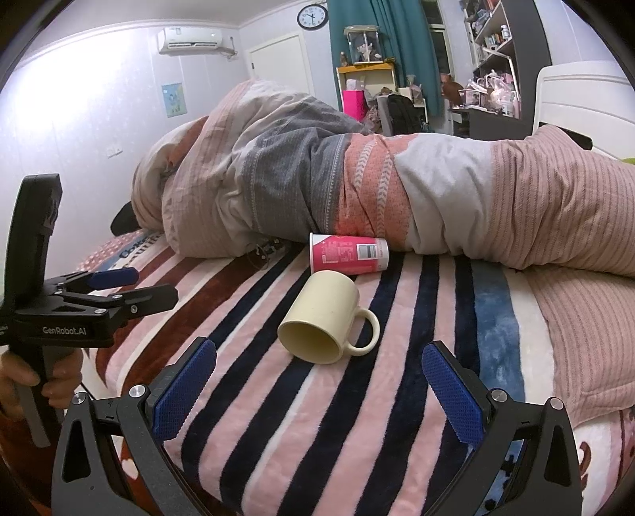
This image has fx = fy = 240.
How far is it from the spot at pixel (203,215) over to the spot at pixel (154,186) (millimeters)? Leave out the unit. 305
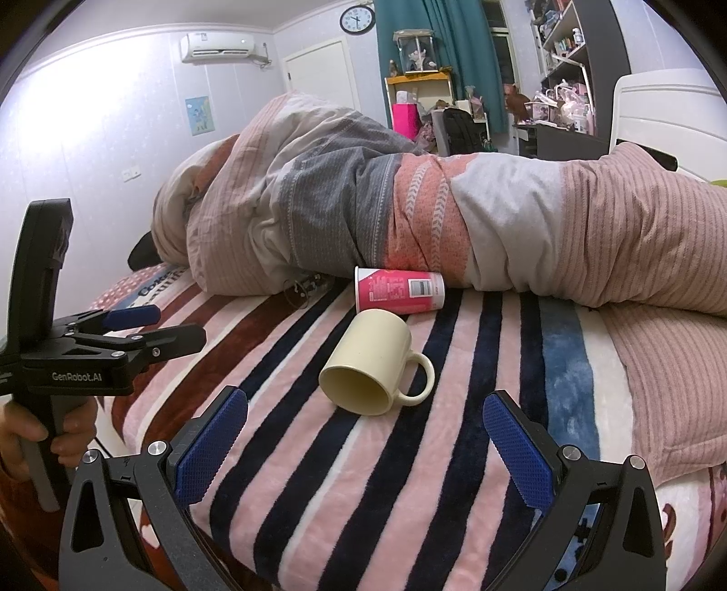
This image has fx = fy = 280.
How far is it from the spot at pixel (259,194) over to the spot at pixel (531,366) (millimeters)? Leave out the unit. 483
